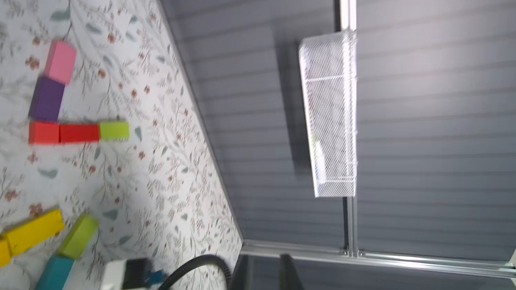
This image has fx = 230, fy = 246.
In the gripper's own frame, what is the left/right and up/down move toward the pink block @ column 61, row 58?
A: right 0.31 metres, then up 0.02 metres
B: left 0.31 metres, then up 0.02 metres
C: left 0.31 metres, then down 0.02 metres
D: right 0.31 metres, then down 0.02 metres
B
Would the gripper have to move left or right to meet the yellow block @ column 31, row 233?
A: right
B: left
B
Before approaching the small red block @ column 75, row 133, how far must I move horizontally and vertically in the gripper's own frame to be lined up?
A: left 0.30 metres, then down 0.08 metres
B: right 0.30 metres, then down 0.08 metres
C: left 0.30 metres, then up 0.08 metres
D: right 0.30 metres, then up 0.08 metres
A
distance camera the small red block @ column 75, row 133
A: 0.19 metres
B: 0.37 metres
B
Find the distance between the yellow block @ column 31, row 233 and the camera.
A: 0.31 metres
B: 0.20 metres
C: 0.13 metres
A
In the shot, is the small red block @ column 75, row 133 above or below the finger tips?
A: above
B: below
A
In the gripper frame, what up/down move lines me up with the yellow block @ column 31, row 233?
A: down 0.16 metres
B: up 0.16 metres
A
